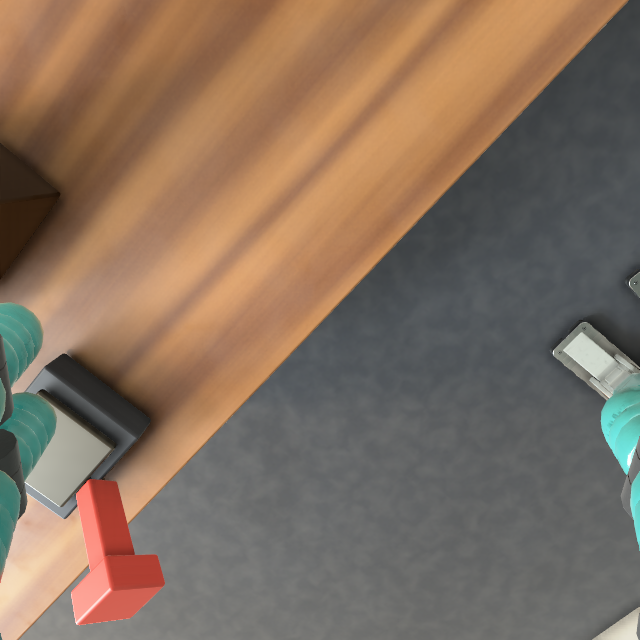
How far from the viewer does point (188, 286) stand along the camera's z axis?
31.8 centimetres

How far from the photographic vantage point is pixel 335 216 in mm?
302

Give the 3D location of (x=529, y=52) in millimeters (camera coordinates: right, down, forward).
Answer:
(108, -139, 273)

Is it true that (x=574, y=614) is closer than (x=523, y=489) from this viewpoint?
No

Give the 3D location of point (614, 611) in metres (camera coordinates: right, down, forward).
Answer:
(0.759, 0.752, 1.361)

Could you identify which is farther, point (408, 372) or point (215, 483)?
point (215, 483)

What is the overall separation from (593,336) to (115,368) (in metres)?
1.059

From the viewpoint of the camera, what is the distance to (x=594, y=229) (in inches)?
42.47

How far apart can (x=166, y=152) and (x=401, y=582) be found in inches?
53.04

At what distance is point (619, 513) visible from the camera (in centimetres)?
127.4

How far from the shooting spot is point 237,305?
32.0 cm

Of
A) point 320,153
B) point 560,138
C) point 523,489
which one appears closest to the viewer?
point 320,153

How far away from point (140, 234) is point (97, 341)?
0.247 feet

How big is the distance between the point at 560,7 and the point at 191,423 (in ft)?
1.034

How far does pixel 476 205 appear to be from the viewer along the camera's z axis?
107.4 centimetres

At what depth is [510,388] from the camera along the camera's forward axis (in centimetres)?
118.9

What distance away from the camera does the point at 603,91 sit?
100.2cm

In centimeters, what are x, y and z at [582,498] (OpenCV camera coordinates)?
(63.0, 42.8, 126.6)

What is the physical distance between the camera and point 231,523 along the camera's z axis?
1.327 m

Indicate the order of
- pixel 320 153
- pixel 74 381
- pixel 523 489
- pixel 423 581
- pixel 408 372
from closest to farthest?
pixel 320 153
pixel 74 381
pixel 408 372
pixel 523 489
pixel 423 581

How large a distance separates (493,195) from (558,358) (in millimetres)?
379

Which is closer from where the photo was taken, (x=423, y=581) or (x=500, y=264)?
(x=500, y=264)

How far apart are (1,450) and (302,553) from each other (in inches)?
53.73
